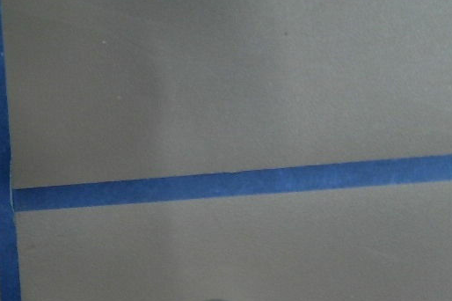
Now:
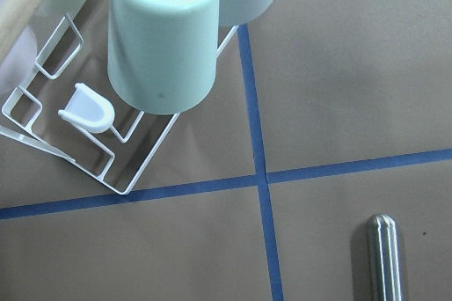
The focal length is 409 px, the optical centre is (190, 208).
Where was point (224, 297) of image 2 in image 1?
out of view
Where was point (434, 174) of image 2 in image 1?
[374, 216]
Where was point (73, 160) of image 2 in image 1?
out of view
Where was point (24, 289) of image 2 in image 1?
out of view
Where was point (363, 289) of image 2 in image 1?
out of view
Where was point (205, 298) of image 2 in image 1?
out of view
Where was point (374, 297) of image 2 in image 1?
out of view
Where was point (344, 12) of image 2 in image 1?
out of view
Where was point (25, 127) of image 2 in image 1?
out of view
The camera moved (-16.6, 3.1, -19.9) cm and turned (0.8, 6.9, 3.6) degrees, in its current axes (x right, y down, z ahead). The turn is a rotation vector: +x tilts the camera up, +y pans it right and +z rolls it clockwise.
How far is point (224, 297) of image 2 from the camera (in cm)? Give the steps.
In image 1: out of view, so can't triangulate
Estimated depth ≈ 36.6 cm
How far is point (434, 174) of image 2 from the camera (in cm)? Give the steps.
In image 1: (374, 216)
Lens distortion: small
Corrected for the turn = (374, 216) rotated by (-0.8, -6.9, -3.6) degrees = (318, 212)
Parallax in x = 318 - 434 = -116 px
Pixels from centre = 318 - 190 = 128 px
Depth = (focal length × move right - pixels from centre × move ahead) / parallax = (409 × (-16.6) - 128 × (-19.9)) / (-116) = (-6789.4 - (-2547.2)) / (-116) = -4242.2 / (-116) = 36.6 cm
